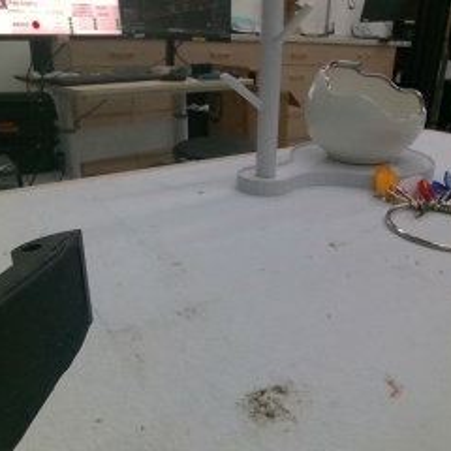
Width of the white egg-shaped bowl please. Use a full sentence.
From the image, the width of the white egg-shaped bowl is estimated at 12.3 cm.
